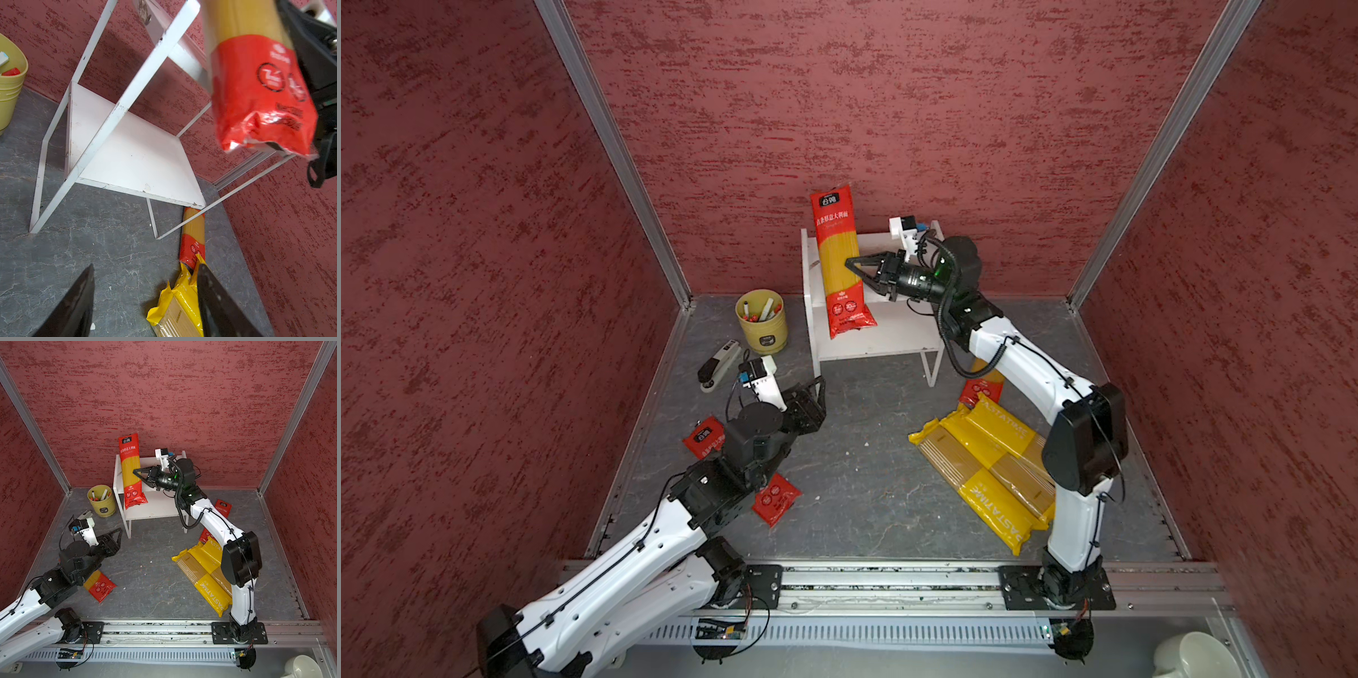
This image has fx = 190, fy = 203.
Relative to the gripper's current aim, how far over and up or down is the yellow PASTATIME packages @ (176, 309) in centimeters? A rough figure will do. Don't use digits.
Answer:
Right: six centimetres, then down: thirty-two centimetres
would 8 centimetres of forward travel leave the gripper short of the yellow PASTATIME packages @ (176, 309)
True or false?
Answer:
True
